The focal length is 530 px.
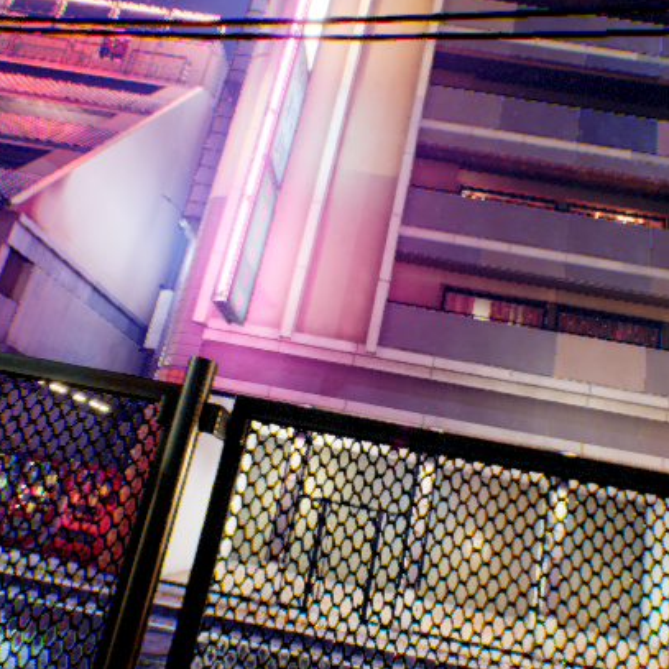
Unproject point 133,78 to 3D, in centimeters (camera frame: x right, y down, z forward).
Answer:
(-779, -994, 2228)

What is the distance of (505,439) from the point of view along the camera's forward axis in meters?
11.2

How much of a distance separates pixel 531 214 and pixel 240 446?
501 inches

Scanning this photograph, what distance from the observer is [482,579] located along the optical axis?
1684 cm

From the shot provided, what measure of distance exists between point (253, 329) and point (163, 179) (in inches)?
386

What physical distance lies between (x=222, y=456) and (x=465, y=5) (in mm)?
16984

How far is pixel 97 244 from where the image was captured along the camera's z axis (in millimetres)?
16116

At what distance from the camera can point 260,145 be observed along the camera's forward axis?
12.1 meters

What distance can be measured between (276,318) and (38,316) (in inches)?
250

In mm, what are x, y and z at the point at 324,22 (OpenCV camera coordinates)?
(-52, -2133, 3852)

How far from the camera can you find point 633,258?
1227 cm

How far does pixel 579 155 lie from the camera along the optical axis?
13.3 m

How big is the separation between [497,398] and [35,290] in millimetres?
11573

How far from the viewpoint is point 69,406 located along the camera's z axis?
15.8 meters

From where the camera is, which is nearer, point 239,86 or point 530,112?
point 530,112

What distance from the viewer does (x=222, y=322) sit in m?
12.3

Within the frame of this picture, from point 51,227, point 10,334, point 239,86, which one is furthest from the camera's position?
point 239,86

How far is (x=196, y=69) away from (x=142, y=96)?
377 cm

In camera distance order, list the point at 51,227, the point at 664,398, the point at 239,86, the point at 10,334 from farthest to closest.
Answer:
1. the point at 239,86
2. the point at 51,227
3. the point at 10,334
4. the point at 664,398

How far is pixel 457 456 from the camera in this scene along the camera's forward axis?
160 centimetres

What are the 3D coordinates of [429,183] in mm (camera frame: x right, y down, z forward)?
(2683, -4118, 14849)

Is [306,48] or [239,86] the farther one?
[239,86]

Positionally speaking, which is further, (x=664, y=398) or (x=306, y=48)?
(x=306, y=48)
